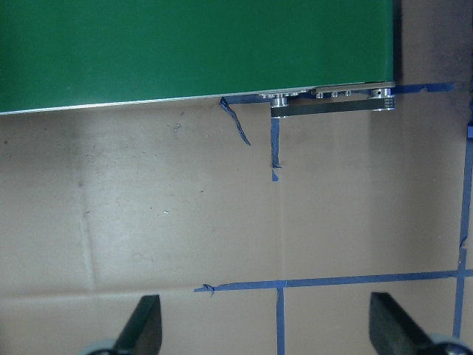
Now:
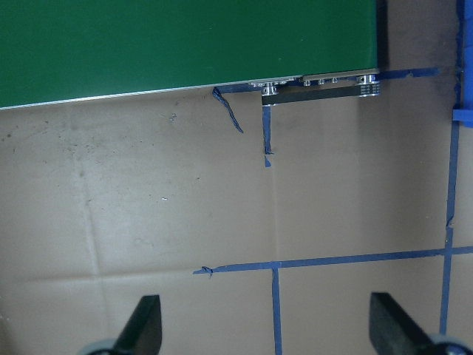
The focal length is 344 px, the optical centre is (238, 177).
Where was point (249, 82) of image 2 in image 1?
[259, 93]
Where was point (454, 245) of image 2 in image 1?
[467, 267]
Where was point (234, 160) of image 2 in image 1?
[240, 173]
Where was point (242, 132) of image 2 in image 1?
[249, 144]
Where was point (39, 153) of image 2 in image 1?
[37, 161]
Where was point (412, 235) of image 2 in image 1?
[423, 256]
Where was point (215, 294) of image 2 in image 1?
[216, 314]
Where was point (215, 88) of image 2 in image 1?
[222, 98]
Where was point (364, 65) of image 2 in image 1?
[380, 78]
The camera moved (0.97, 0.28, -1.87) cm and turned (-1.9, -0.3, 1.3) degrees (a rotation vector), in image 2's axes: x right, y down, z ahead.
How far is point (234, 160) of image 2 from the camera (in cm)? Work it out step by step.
Same point in image 1: (240, 173)
Lens distortion: small
Corrected for the turn = (240, 173) rotated by (1.9, 0.3, -1.3) degrees = (242, 162)
Disparity in x = 242 - 234 = 8 px, too small to triangulate
Depth: about 44.6 cm
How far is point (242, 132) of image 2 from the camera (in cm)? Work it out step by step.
Same point in image 1: (249, 144)
Lens distortion: small
Corrected for the turn = (249, 144) rotated by (1.9, 0.3, -1.3) degrees = (250, 132)
Disparity in x = 250 - 242 = 8 px, too small to triangulate
Depth: about 43.8 cm
